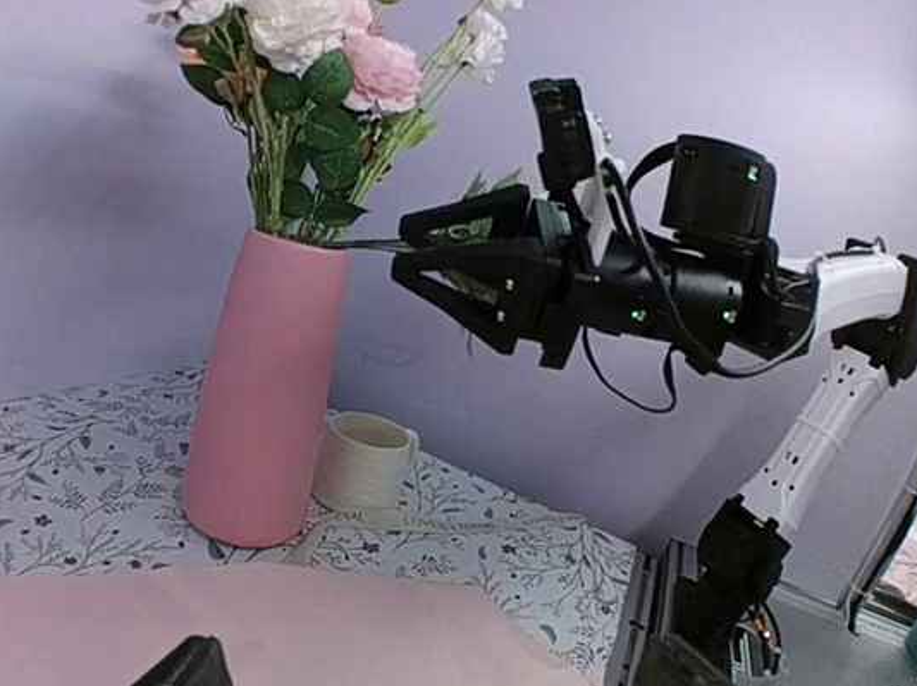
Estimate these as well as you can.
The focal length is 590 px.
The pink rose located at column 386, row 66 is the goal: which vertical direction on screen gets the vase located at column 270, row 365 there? Up
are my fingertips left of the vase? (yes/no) No
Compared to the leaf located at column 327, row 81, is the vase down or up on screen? Down
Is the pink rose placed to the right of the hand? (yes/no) No
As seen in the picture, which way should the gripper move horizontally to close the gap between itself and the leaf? Left
